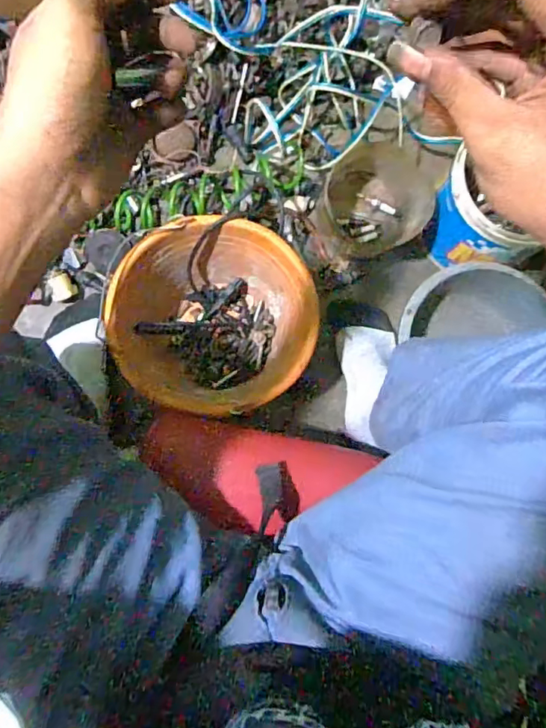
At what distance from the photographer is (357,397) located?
0.747 m

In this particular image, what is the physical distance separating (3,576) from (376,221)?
2.274 ft

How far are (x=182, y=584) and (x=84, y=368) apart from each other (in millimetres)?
402

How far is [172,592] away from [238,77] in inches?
27.67

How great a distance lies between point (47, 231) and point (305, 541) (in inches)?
15.39

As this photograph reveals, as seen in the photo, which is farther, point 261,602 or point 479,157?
point 261,602

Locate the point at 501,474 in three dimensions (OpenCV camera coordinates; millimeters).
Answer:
(178, 85, 427)

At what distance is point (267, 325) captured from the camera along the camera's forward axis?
778mm

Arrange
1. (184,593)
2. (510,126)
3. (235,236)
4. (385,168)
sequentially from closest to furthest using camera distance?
(510,126)
(184,593)
(235,236)
(385,168)

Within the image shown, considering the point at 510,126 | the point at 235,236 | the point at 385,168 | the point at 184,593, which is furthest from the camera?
the point at 385,168

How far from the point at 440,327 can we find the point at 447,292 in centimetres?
5.7

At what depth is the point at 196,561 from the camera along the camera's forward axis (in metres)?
0.472

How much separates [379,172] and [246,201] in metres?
0.224

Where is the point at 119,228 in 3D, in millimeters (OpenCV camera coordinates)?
(-235, -209, 789)

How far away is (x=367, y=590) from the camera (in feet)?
1.521

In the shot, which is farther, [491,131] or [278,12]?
[278,12]

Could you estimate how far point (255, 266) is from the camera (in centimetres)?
73.6

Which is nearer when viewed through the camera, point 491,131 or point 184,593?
point 491,131

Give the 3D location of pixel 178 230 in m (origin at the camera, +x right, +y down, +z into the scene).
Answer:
(-0.120, -0.170, 0.655)

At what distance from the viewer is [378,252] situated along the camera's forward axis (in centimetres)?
82.9

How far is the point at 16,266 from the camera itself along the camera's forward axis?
0.802 ft

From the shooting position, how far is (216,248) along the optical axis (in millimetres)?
724

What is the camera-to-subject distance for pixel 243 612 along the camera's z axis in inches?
18.12
